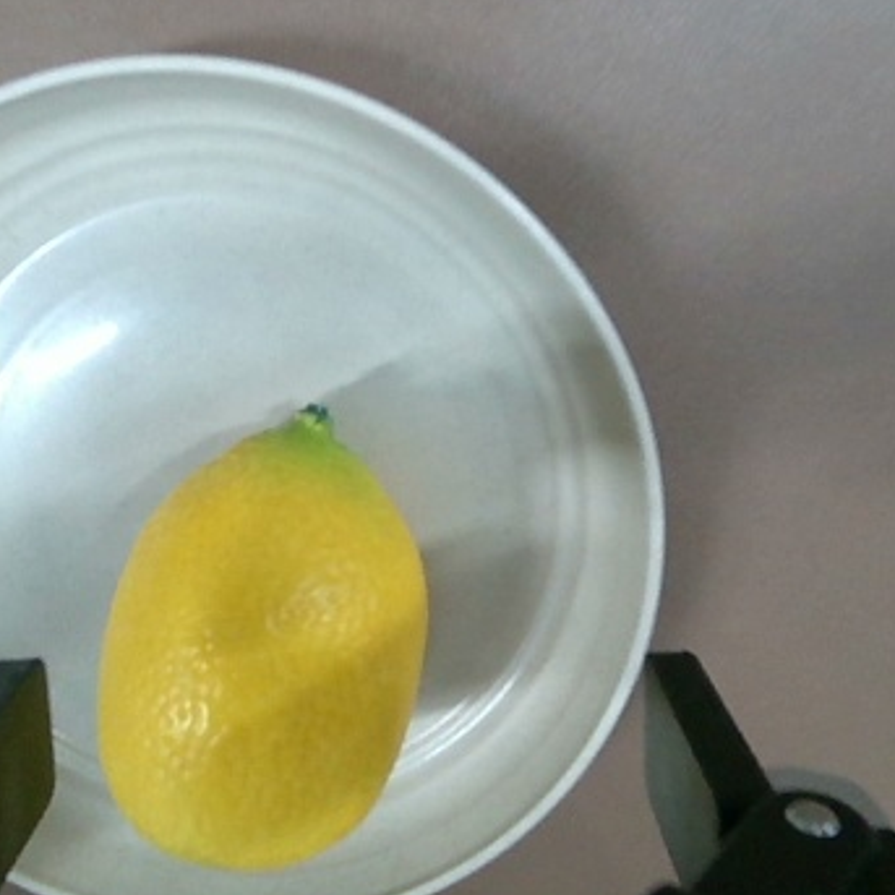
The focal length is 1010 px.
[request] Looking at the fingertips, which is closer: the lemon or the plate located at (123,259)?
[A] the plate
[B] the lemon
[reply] B
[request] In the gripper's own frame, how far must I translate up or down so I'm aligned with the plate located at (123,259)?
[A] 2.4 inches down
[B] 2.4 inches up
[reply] B
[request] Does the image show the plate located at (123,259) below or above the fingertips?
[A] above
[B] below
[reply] A
